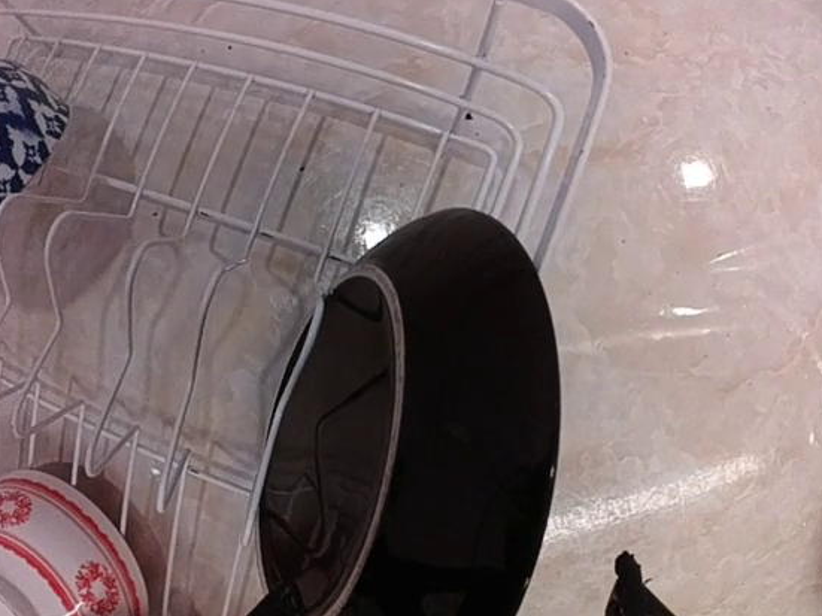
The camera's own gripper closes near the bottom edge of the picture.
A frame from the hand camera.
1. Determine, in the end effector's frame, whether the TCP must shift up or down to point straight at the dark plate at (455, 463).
Up.
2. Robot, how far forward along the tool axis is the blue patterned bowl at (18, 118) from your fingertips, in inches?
3.6 inches.
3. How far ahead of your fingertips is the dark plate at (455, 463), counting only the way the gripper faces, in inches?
0.5 inches.
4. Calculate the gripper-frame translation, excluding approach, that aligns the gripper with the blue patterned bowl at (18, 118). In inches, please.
Left: 6.1 inches, up: 4.0 inches.
